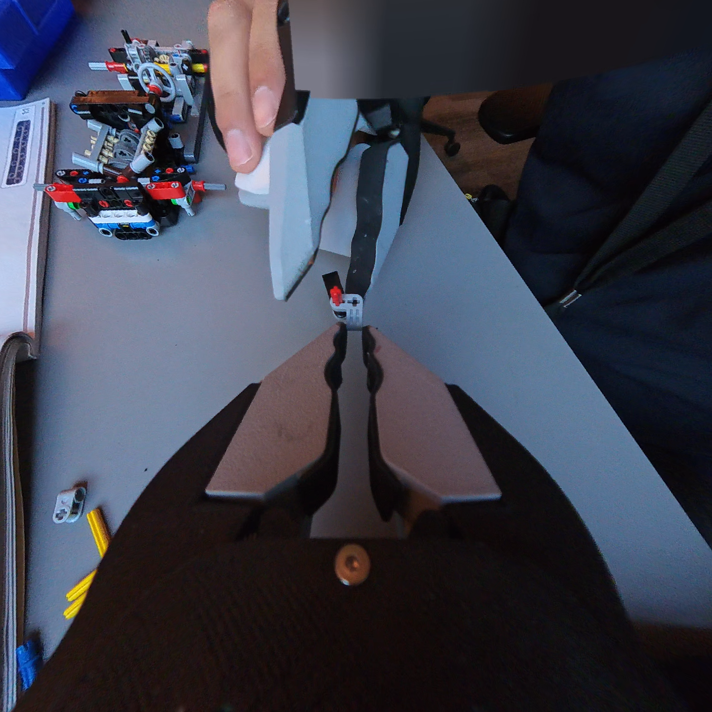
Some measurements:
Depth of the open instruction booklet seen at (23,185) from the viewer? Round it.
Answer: That's 23 cm.
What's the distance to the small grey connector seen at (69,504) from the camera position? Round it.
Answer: 14 cm.
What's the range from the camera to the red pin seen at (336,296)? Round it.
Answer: Looks like 14 cm.
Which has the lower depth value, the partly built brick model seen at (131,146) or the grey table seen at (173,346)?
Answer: I'd say the grey table.
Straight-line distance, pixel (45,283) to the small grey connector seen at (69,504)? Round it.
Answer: Best guess: 15 cm.
